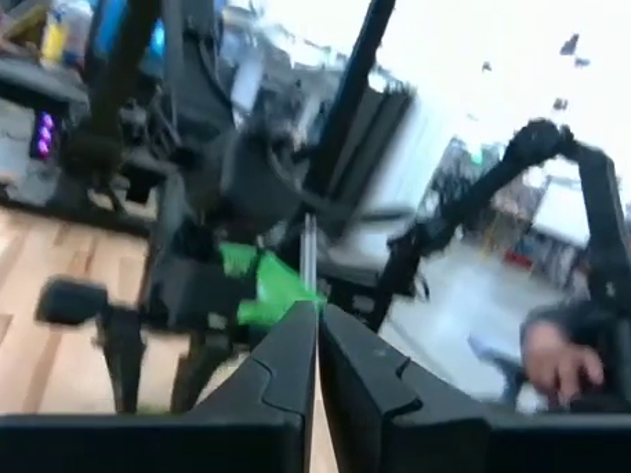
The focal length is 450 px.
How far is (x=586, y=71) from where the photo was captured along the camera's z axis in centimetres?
366.2

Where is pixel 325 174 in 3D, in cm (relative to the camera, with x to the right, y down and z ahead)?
(1.4, -10.3, 75.3)

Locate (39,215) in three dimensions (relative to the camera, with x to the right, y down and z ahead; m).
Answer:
(-0.417, -0.032, 0.638)

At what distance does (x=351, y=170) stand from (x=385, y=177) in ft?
1.159

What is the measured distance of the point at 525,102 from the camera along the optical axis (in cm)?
373.6

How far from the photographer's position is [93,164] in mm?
603

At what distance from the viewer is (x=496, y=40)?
3574 mm

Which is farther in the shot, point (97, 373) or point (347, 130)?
point (347, 130)

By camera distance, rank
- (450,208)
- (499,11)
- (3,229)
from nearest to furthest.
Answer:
(3,229)
(450,208)
(499,11)

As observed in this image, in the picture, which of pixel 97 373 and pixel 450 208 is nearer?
pixel 97 373

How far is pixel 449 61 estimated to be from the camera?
361.2 cm

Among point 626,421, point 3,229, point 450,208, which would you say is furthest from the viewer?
point 450,208

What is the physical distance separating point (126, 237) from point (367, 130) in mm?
3113

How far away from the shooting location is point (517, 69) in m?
3.655

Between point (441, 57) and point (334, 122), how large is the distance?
3276 millimetres

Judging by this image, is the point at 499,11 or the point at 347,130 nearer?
the point at 347,130

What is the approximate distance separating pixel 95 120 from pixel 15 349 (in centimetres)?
31.8

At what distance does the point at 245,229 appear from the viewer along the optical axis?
0.308m

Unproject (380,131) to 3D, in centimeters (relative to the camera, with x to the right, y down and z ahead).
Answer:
(50.0, -82.5, 359.5)

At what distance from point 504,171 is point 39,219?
80.4 cm

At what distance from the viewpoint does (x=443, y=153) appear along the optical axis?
12.543 ft

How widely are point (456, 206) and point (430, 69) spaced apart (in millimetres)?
3036

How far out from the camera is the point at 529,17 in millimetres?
3513
